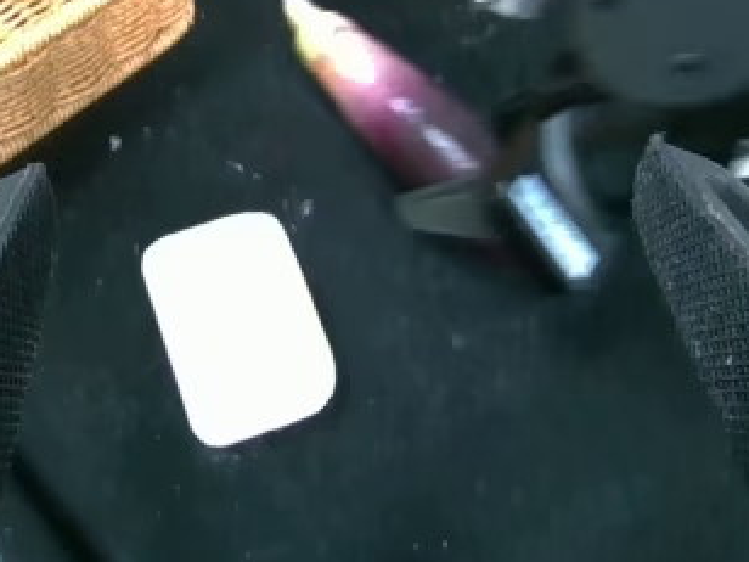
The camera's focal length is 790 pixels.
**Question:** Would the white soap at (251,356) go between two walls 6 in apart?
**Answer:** Yes

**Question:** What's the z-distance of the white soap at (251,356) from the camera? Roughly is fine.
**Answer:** It's about 30 cm away.

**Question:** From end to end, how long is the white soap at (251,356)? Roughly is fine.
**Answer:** I'd say 8 cm.

